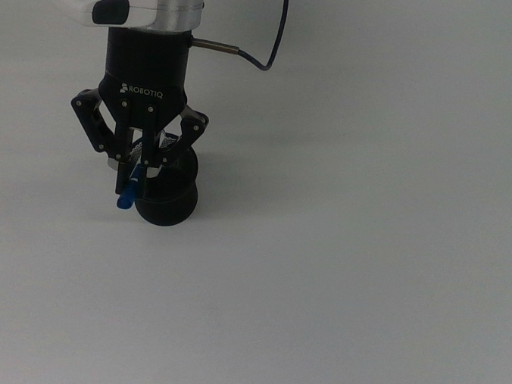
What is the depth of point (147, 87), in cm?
60.3
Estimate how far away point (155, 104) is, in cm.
63.0
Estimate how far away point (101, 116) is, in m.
0.666
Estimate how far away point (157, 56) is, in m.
0.593
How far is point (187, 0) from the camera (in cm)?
57.8
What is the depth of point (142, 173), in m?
0.663
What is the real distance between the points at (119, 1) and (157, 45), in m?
0.054
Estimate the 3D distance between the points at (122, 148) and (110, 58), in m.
0.093
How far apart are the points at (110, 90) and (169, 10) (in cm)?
10.8
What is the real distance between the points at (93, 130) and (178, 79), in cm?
10.2
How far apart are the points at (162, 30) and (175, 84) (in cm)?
5.2
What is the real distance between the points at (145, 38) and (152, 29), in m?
0.010
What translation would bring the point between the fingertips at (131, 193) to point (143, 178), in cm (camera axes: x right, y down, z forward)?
1.5, -1.6, -2.1
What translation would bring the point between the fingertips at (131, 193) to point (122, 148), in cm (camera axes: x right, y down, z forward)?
-0.4, -4.5, -3.1
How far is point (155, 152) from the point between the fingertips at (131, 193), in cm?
5.5
